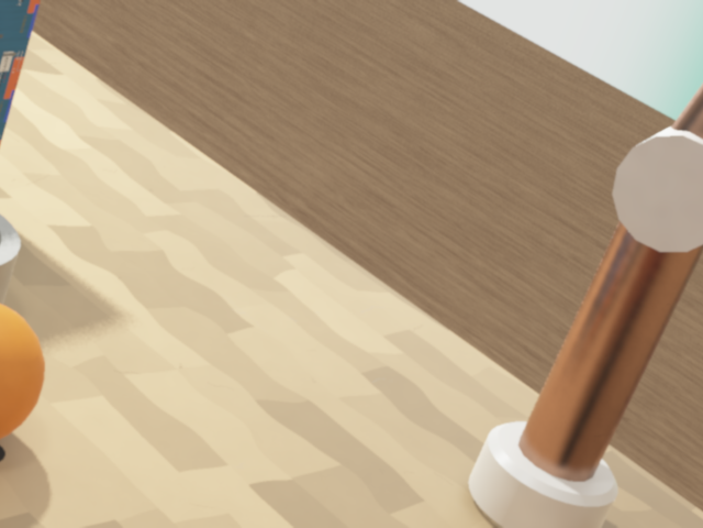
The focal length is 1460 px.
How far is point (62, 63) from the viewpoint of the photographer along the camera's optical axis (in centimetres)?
114.8

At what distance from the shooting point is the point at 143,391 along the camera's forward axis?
740 mm

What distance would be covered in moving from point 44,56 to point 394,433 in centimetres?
51.0

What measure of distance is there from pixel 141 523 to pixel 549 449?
0.701ft

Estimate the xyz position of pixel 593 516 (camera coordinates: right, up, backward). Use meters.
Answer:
(0.122, -0.127, -0.734)

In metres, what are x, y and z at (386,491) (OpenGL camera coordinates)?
(0.017, -0.114, -0.735)

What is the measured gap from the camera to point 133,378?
2.453 ft

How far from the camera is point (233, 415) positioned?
29.52 inches

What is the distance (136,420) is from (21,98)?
0.41 metres

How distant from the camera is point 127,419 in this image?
71.1 cm

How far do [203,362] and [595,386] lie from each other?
213 millimetres

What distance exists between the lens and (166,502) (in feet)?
2.16

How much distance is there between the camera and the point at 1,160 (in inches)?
36.93

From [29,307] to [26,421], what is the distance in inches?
4.42

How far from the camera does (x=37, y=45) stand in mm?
1165

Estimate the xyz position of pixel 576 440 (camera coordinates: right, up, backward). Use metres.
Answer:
(0.112, -0.088, -0.726)

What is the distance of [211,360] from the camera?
0.80 metres
